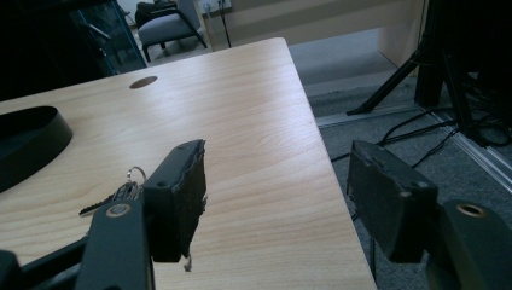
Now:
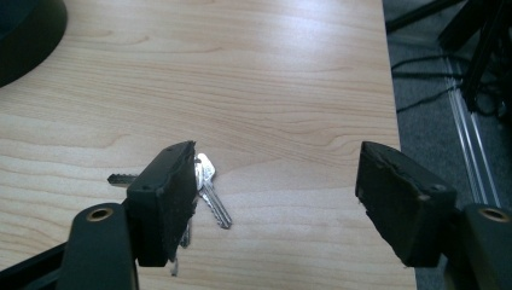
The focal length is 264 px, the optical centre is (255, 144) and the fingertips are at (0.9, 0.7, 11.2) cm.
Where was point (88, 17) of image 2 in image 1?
[86, 132]
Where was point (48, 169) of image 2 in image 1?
[35, 221]
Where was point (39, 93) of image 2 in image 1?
[41, 180]
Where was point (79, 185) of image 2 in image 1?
[56, 224]
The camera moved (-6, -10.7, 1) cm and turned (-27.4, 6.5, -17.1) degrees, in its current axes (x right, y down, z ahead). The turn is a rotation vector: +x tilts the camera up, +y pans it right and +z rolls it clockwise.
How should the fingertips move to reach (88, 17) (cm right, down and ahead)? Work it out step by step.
In image 1: (86, 132)
Lens distortion: small
With the camera's turn undone = (86, 132) rotated by (27.4, -6.5, 17.1) degrees = (32, -92)
Parallax in y = -92 - 17 = -109 px
Pixels from centre = -92 - 144 = -236 px
Depth = (focal length * move down - pixels from centre * move ahead) / parallax = (264 * (-10.7) - (-236) * 1) / (-109) = (-2824.8 - (-236)) / (-109) = -2588.8 / (-109) = 23.8 cm
Right of the camera ≈ -15.3 cm
Down from the camera ≈ -11.6 cm
From the fingertips = (right, down, depth) - fingertips = (-15.3, -11.6, 23.8) - (0.9, 0.7, 11.2) = (-16.2, -12.3, 12.6) cm
Between the fingers? no
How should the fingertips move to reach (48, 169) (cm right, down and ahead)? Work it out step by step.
In image 1: (35, 221)
Lens distortion: small
With the camera's turn undone = (35, 221) rotated by (27.4, -6.5, 17.1) degrees = (-27, 11)
Parallax in y = 11 - 169 = -158 px
Pixels from centre = 11 - 144 = -133 px
Depth = (focal length * move down - pixels from centre * move ahead) / parallax = (264 * (-10.7) - (-133) * 1) / (-158) = (-2824.8 - (-133)) / (-158) = -2691.8 / (-158) = 17.0 cm
Right of the camera ≈ -13.5 cm
Down from the camera ≈ 1.6 cm
From the fingertips = (right, down, depth) - fingertips = (-13.5, 1.6, 17.0) - (0.9, 0.7, 11.2) = (-14.4, 0.9, 5.8) cm
Between the fingers? no
